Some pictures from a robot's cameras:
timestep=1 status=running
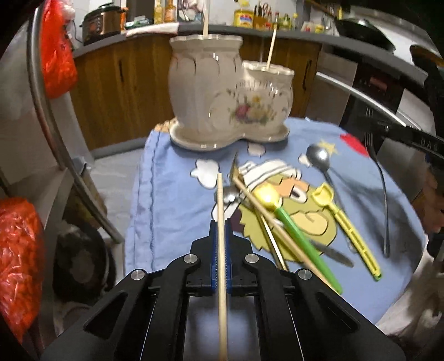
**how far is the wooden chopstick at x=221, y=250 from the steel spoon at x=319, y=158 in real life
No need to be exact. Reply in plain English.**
approx 21 centimetres

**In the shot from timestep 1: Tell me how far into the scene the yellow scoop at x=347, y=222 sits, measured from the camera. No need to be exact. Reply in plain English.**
15 centimetres from the camera.

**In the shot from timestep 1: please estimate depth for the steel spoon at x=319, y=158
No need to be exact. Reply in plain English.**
That's 23 centimetres.

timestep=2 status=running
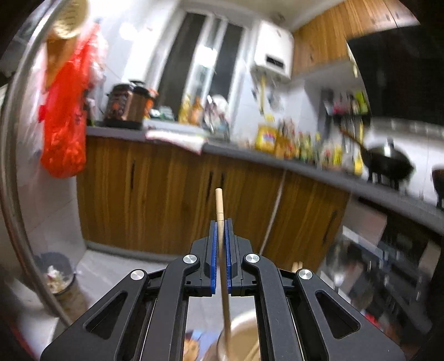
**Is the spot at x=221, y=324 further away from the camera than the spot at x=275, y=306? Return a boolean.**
true

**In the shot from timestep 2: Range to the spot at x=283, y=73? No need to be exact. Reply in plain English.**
It's about 120 centimetres away.

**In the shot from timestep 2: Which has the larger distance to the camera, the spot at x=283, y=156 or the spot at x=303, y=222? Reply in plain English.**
The spot at x=283, y=156 is further.

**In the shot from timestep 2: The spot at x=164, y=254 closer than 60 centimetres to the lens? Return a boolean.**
false

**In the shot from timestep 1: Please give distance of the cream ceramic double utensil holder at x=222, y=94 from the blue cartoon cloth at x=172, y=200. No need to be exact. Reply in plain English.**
My estimate is 12 centimetres.

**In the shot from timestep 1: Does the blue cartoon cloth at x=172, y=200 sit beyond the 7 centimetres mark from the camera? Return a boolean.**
true

